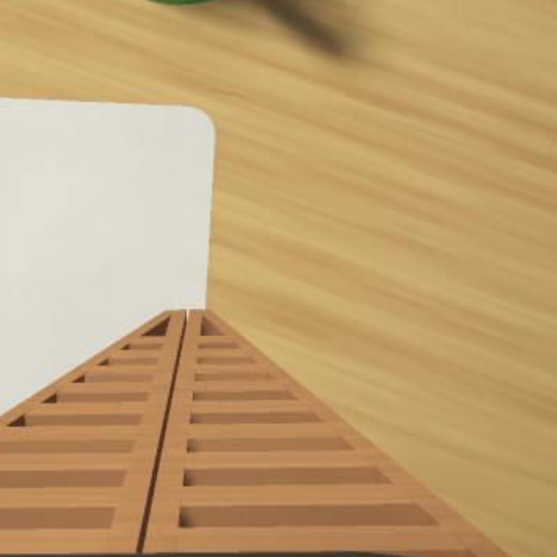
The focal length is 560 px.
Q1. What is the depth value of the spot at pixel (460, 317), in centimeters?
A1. Somewhere near 20.2 cm.

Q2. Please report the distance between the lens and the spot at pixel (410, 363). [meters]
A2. Estimated at 0.197 m.

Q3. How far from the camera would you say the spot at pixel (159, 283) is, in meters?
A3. 0.193 m, roughly.

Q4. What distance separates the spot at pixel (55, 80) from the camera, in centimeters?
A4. Estimated at 20.5 cm.

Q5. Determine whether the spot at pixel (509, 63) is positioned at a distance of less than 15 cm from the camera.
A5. No

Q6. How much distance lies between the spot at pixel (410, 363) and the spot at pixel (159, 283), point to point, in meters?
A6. The distance is about 0.090 m.

